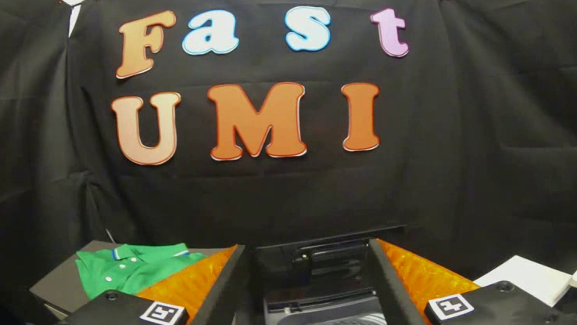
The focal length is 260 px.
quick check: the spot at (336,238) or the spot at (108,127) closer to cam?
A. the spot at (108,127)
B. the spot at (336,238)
B. the spot at (336,238)
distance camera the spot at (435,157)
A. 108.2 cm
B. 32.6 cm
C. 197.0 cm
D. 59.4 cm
A. 108.2 cm
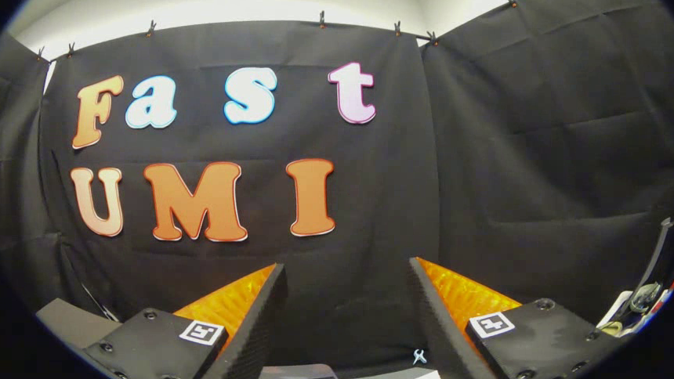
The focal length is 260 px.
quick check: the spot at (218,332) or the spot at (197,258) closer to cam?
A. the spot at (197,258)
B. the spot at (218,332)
B. the spot at (218,332)
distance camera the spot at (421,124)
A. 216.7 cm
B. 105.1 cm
B. 105.1 cm
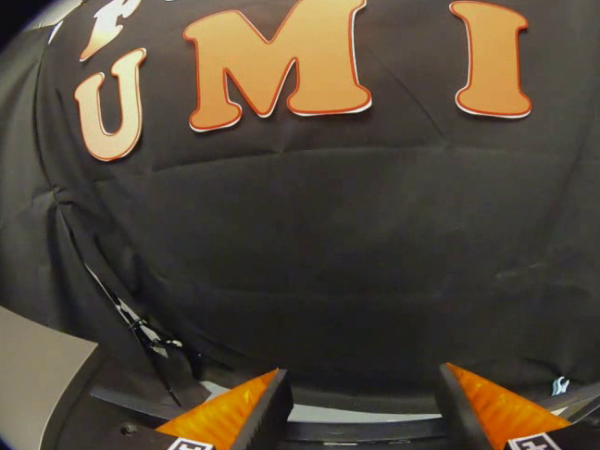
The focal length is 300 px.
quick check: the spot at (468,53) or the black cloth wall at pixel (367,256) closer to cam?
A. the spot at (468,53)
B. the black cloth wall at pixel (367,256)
A. the spot at (468,53)
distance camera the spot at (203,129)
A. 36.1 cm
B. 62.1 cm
B. 62.1 cm
